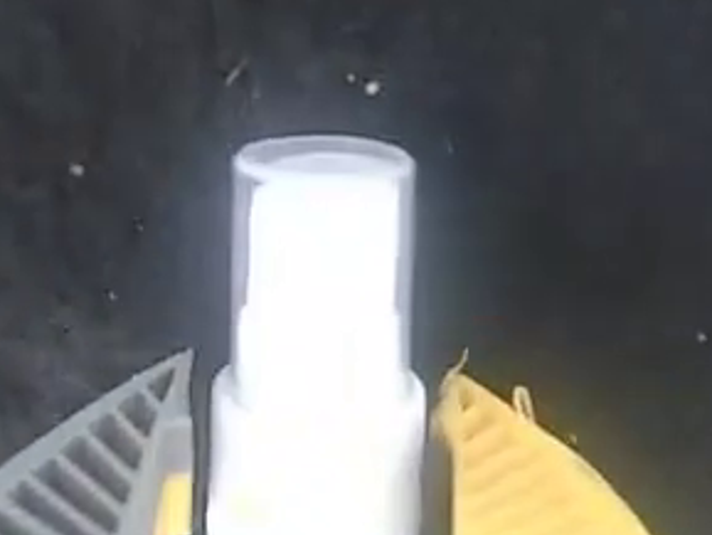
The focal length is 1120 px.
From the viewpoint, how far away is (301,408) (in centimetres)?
10.9

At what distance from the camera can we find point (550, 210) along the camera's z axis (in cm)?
12.6

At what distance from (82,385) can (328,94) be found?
46 mm

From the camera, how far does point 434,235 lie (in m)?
0.126

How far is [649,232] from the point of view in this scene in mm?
127

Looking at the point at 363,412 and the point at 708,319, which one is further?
the point at 708,319

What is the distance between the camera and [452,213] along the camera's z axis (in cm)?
12.6

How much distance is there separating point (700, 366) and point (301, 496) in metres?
0.052

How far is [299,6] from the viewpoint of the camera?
0.117m

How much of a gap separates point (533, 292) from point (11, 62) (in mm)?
63

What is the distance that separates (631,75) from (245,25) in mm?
42

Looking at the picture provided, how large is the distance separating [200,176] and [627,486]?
0.065 m

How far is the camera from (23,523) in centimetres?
10.0

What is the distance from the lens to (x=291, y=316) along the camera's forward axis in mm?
107

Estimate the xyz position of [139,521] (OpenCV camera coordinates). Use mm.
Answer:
(-20, 23, 103)

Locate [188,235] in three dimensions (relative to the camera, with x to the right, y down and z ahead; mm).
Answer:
(-19, -4, 126)

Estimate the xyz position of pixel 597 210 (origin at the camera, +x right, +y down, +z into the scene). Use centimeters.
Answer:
(2.7, -0.6, 12.6)

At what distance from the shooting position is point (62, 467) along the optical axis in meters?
0.106
